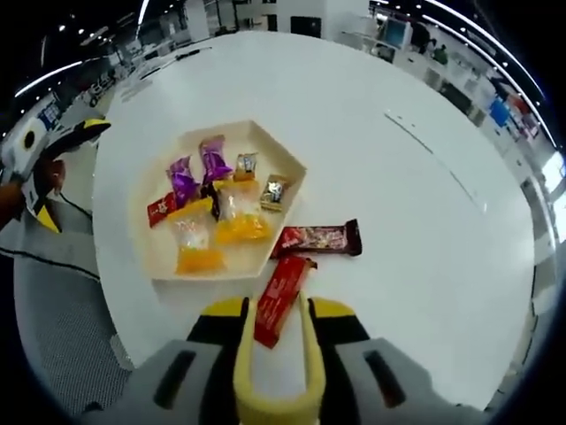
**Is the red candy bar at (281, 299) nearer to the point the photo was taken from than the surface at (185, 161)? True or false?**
True

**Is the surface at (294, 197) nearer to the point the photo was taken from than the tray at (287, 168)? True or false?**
True

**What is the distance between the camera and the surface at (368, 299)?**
15.6 centimeters

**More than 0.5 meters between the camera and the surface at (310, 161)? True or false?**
False

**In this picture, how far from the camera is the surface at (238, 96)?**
32.1 centimeters

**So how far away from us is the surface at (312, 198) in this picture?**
20.7 centimeters

